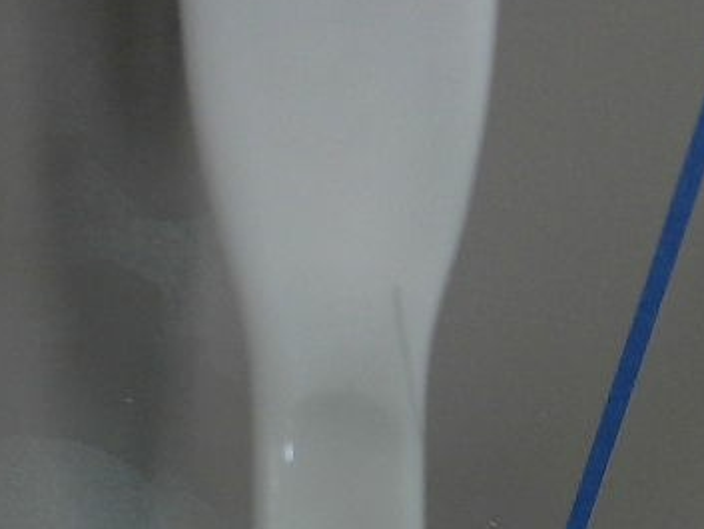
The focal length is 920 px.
Which is nearer to the camera, would you say: the spot at 14,124 or the spot at 623,458?
(A) the spot at 623,458
(B) the spot at 14,124
=> (B) the spot at 14,124
Quick one: depth of the spot at 581,228?
(A) 36.6cm
(B) 21.6cm
=> (A) 36.6cm
Which one is closer to the lens, the spot at 164,284 or the spot at 507,392, in this image?
(A) the spot at 507,392
(B) the spot at 164,284
=> (B) the spot at 164,284
Tell me how far into the scene the spot at 98,24 sits, measured from the camera.
(A) 13.8cm
(B) 6.4cm
(C) 29.7cm
=> (C) 29.7cm
Camera distance of the spot at 569,400?
(A) 18.0cm
(B) 39.4cm
=> (B) 39.4cm
What's the distance between the spot at 164,284 and the spot at 507,392?
(A) 32.7cm
(B) 14.9cm
=> (B) 14.9cm
How far from the spot at 581,228 is the spot at 623,458?
(A) 3.2cm
(B) 6.0cm
(C) 1.7cm
(D) 11.2cm
=> (D) 11.2cm
